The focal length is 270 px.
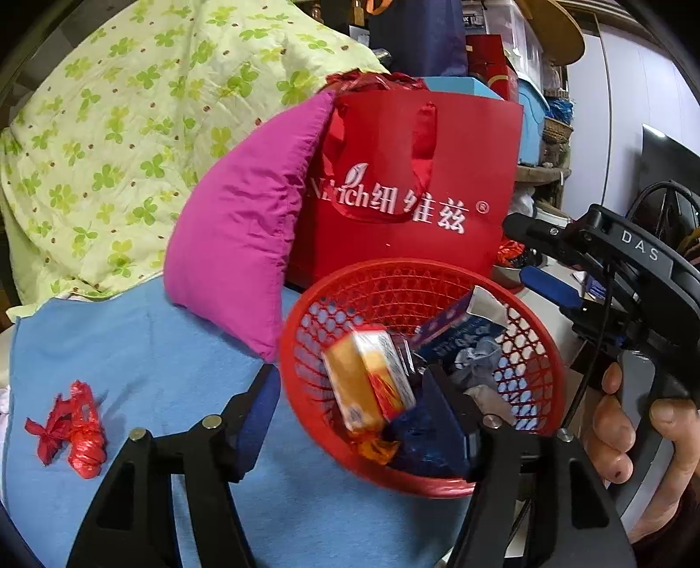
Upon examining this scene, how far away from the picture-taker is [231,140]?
57.3cm

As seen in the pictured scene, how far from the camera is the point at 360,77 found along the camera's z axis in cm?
34.3

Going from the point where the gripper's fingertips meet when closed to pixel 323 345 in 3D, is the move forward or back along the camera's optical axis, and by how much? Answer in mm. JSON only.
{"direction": "forward", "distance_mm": 111}

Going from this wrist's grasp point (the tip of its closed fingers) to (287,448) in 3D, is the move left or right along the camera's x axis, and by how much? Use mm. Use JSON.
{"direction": "left", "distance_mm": 65}

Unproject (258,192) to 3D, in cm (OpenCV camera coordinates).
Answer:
(-11.7, -13.8, 31.2)

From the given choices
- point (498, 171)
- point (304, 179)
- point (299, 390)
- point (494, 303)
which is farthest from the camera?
point (304, 179)

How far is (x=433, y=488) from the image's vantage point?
11.0cm

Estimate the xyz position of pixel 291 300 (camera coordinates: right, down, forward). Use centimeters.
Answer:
(-10.2, 0.1, 46.2)

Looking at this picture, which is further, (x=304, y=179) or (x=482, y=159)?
(x=304, y=179)

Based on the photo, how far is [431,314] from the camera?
12.15 inches

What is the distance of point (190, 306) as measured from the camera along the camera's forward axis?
388mm

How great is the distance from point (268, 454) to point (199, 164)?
805mm

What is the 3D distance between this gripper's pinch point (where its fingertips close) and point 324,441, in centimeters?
4.5

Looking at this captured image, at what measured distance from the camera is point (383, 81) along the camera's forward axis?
0.338 metres

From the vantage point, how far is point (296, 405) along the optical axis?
15.0 cm

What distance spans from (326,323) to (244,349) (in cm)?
17.5

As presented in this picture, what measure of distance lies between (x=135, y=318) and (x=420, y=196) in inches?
22.09

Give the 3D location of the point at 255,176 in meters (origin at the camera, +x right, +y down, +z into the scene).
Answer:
(-0.125, -0.165, 0.316)

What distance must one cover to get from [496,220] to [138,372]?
0.535 metres

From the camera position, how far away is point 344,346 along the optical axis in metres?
0.226

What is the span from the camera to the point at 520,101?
535 mm

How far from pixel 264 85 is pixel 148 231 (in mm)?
560

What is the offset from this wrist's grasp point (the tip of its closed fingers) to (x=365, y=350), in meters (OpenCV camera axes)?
(0.013, 0.007, 0.091)

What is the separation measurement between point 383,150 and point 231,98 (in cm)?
52.3

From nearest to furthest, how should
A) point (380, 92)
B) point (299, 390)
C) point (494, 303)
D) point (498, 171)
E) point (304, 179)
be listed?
point (299, 390) < point (494, 303) < point (498, 171) < point (380, 92) < point (304, 179)

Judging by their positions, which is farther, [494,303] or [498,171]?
[498,171]
